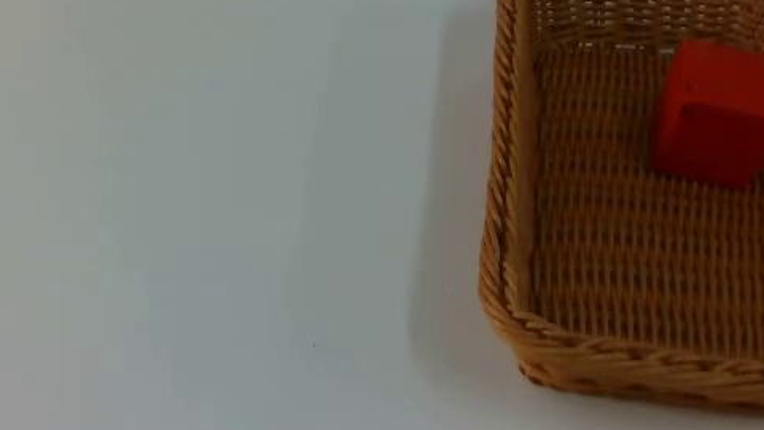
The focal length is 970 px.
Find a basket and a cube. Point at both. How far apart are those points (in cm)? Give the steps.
Basket: at (505, 236), depth ≈ 43.4 cm
Cube: at (720, 112), depth ≈ 48.3 cm
Gap across the image ≈ 13.1 cm
Depth gap = 48.3 − 43.4 = 4.9 cm
Total distance = √(gap across the image² + depth gap²) = √(13.1² + 4.9²) = 14.0 cm
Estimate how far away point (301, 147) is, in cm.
56.4
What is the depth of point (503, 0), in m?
0.547
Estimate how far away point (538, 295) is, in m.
0.477
